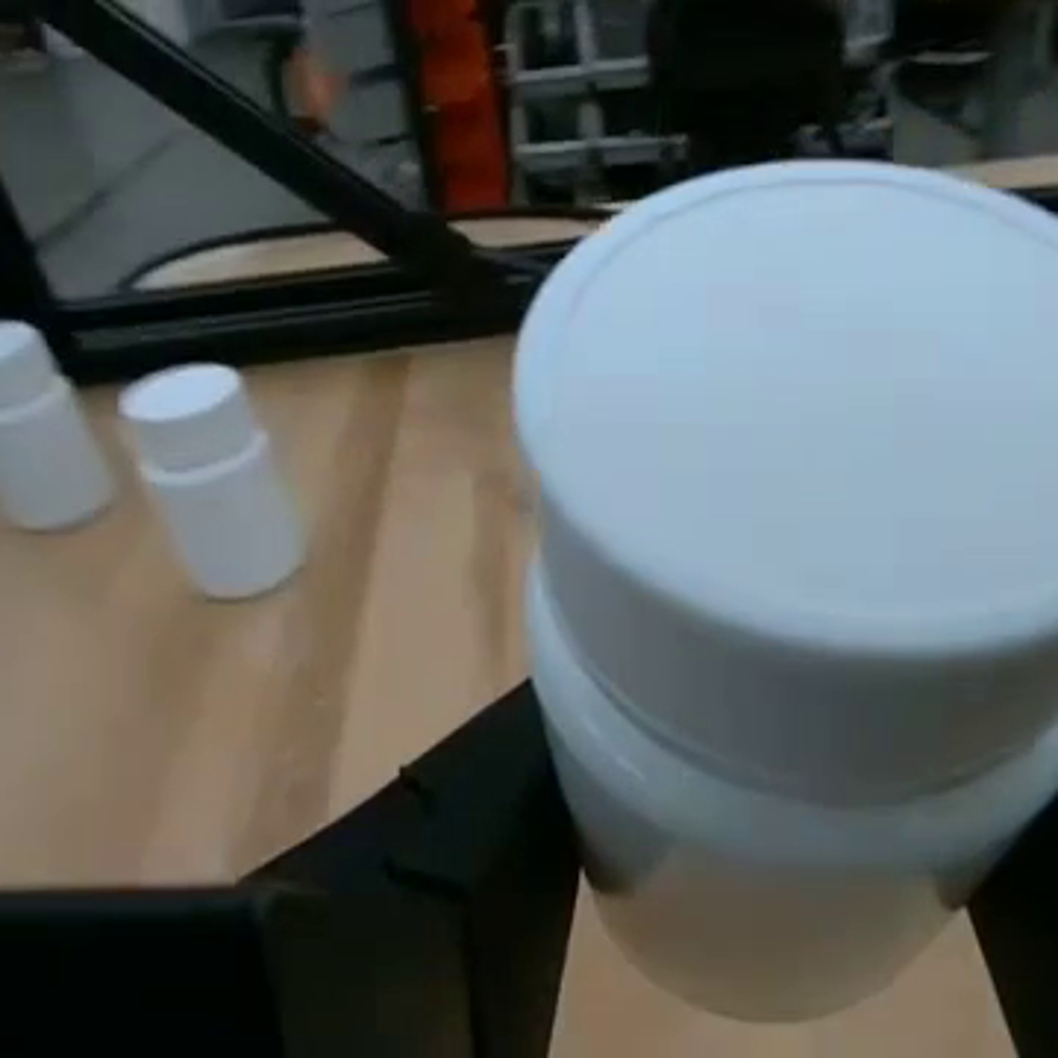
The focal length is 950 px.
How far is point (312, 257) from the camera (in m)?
0.55
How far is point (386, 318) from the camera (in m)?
0.47
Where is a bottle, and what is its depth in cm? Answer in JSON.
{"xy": [16, 412], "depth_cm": 34.0}
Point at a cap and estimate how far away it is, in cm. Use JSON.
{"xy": [865, 398], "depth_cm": 5.6}
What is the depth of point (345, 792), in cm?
25.4
